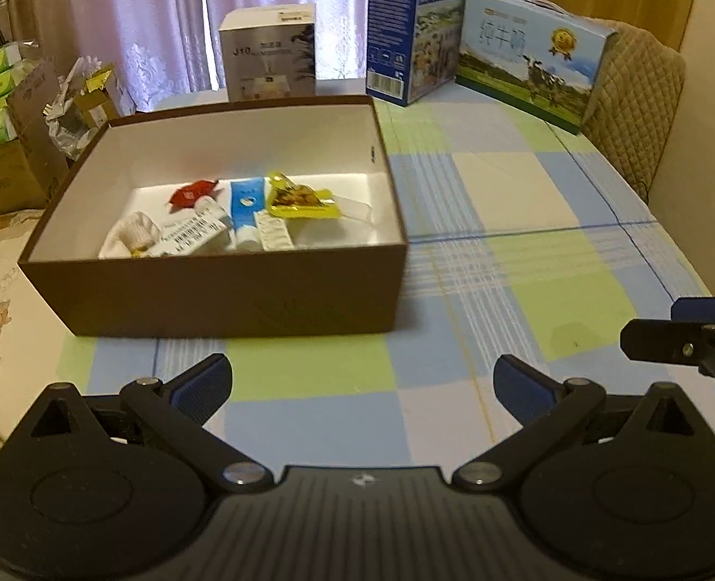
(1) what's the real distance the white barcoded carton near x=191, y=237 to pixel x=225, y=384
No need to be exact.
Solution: 28 cm
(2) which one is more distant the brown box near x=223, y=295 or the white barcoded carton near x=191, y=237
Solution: The white barcoded carton
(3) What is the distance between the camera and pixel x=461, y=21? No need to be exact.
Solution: 63 cm
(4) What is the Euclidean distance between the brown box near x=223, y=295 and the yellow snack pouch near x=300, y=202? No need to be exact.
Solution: 15 cm
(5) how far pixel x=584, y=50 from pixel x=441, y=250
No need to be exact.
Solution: 45 cm
